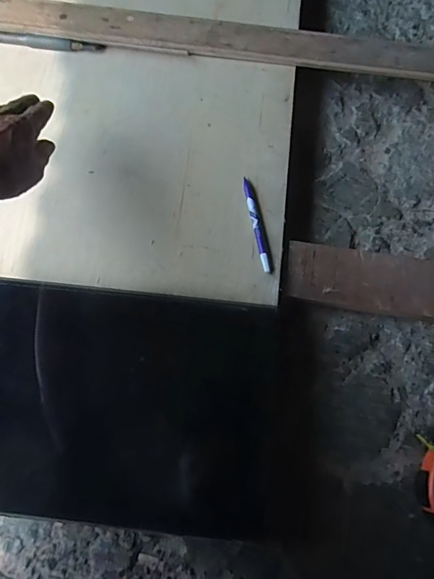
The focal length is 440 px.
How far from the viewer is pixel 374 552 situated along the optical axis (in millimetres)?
512

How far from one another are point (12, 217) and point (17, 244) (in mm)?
37

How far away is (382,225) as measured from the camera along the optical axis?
0.603 metres

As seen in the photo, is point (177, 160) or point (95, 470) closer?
point (95, 470)

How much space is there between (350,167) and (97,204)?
0.357 metres

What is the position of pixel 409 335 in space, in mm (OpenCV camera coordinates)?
(246, 58, 567)

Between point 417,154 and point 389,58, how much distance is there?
0.461ft

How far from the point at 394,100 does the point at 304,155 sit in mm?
181

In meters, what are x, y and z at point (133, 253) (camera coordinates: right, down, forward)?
(-0.103, -0.046, 0.545)

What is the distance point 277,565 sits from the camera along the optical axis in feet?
1.669

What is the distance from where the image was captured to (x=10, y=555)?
51.1cm

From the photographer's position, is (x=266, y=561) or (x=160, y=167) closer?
(x=266, y=561)

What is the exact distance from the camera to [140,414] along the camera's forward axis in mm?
529

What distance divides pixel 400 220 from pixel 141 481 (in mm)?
471

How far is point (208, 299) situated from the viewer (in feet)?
1.726

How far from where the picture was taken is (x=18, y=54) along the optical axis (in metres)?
0.612

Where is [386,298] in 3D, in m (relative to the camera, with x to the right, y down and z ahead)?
(0.206, 0.010, 0.538)

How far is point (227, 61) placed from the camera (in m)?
0.600

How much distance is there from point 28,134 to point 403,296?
0.459m

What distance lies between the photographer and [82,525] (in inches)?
20.38

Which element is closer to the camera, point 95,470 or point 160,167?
point 95,470
